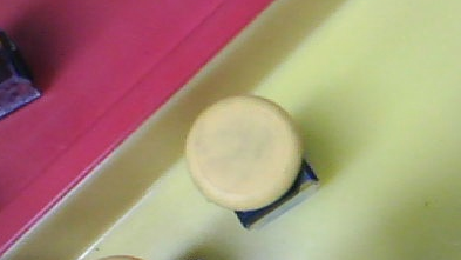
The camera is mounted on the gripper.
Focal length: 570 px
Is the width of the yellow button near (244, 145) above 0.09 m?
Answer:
No.
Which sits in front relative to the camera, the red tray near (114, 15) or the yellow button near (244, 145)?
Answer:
The yellow button is in front.
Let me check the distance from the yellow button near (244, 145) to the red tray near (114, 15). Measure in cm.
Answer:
Around 13.7 cm.
